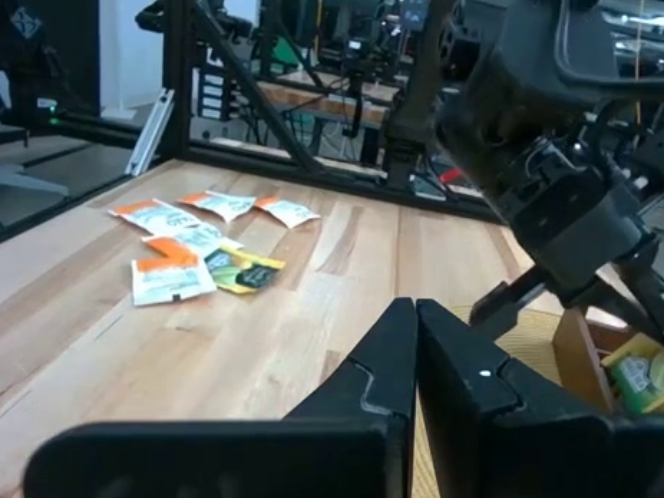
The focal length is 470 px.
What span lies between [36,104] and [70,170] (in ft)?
4.884

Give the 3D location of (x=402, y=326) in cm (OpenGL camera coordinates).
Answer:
(1.3, -1.5, -8.7)

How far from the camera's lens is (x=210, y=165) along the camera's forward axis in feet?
2.552

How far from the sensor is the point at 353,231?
61.9cm

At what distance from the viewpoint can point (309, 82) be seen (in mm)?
1831

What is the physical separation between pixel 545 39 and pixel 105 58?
306.4 centimetres

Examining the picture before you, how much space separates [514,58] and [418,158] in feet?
1.735

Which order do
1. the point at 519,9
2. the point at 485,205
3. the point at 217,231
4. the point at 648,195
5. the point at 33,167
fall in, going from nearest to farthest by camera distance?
the point at 519,9
the point at 648,195
the point at 217,231
the point at 485,205
the point at 33,167

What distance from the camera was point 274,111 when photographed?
0.734 metres

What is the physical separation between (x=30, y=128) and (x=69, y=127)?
0.068 meters

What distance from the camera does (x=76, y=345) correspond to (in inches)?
13.87

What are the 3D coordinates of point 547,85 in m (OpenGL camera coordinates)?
(0.104, 0.079, -0.214)

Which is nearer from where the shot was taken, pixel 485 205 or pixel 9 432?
pixel 9 432

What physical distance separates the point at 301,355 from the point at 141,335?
12.3cm

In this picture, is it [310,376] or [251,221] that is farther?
[251,221]

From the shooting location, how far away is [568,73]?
209 mm

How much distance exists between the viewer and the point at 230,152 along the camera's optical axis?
0.798 metres

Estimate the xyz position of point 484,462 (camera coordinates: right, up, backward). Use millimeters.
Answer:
(21, -29, -61)

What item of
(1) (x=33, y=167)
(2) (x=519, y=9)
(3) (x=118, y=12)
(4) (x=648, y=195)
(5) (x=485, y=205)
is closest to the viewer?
(2) (x=519, y=9)

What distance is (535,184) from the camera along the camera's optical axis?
25.8 cm

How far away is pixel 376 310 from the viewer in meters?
0.452

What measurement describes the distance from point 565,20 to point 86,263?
433 mm
